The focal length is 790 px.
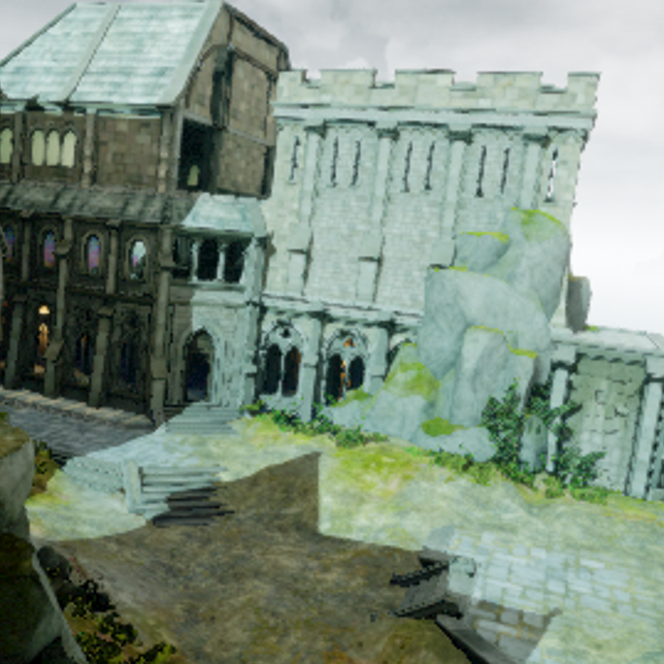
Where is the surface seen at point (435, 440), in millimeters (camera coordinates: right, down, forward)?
(4070, 4521, 34189)

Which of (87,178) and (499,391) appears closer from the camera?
(499,391)

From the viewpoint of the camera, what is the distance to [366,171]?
37265mm

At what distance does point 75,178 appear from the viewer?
38.2 metres

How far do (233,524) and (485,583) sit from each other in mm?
8870

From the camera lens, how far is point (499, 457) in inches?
1341

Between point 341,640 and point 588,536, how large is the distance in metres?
11.9

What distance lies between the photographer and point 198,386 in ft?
138

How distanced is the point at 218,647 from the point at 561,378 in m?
19.8

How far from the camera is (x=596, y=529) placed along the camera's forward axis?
3001 centimetres

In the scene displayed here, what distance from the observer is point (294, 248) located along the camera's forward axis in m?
37.5

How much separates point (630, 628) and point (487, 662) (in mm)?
5340

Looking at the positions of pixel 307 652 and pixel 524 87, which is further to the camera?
pixel 524 87

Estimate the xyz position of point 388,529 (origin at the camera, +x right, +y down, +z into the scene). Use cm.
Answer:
(176, 682, 2801)

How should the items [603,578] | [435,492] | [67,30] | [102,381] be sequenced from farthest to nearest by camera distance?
[67,30] → [102,381] → [435,492] → [603,578]

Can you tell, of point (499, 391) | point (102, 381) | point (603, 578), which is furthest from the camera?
point (102, 381)

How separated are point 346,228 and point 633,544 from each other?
57.8 feet

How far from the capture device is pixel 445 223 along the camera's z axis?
36.3m

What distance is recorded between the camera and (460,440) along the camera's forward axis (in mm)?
34030

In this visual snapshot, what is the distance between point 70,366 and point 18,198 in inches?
356

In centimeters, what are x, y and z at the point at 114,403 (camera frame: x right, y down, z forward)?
(-1070, 345, 3725)

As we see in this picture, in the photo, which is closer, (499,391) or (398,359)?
(499,391)

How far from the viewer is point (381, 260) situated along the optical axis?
122 feet
